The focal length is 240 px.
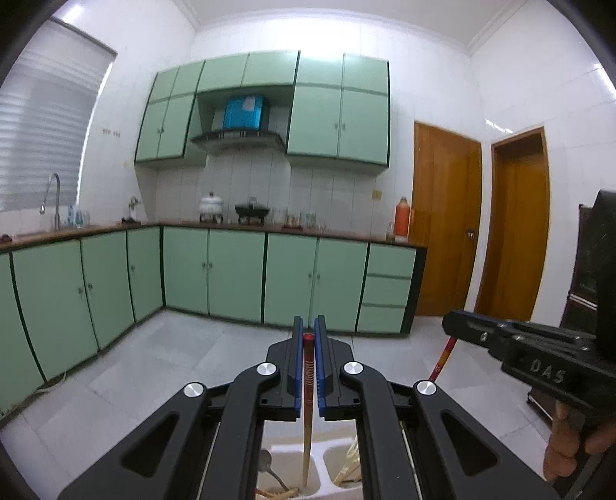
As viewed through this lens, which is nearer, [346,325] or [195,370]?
[195,370]

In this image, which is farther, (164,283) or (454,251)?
(454,251)

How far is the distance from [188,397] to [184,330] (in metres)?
1.809

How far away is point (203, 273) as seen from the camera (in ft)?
5.708

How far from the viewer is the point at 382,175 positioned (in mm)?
2024

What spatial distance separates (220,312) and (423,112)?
2.724 metres

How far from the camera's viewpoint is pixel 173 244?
170.7cm

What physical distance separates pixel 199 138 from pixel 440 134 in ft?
7.524

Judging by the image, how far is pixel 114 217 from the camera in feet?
5.140

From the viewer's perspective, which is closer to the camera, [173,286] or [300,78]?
[300,78]

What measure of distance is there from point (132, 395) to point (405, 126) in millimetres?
2944

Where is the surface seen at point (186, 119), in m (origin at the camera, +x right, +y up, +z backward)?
(-1.046, 1.236, -1.582)

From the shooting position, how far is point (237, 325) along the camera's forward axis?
178.4 cm

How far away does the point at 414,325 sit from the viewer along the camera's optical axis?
202.5cm

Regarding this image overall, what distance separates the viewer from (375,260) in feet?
5.381

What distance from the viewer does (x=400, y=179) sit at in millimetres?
2019

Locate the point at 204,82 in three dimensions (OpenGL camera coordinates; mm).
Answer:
(-919, 1602, -1500)
